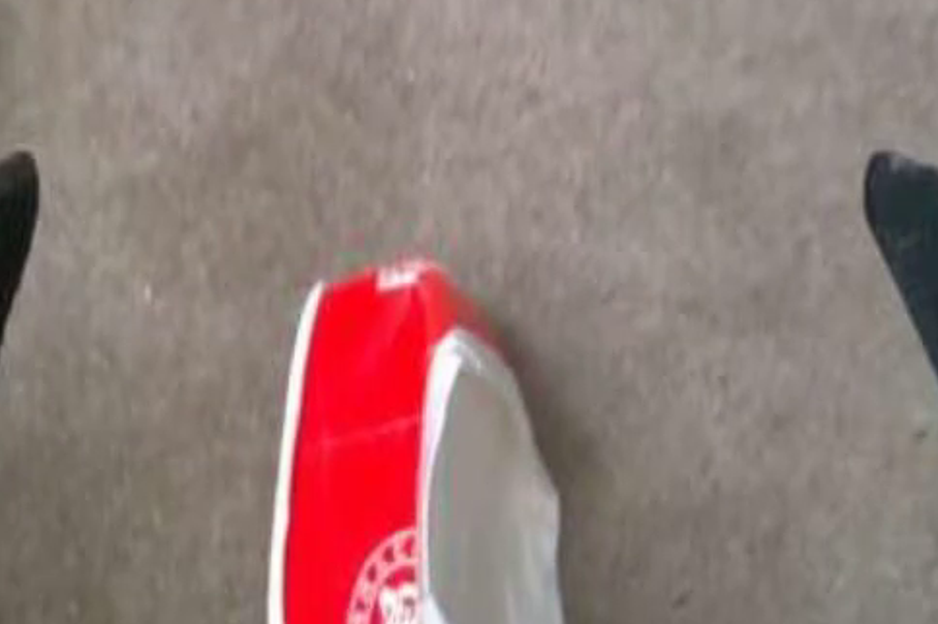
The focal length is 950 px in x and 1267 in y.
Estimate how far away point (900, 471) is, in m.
0.29
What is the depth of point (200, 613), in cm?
30.0
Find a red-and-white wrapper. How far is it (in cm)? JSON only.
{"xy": [464, 510], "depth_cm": 23.7}
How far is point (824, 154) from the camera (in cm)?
33.3
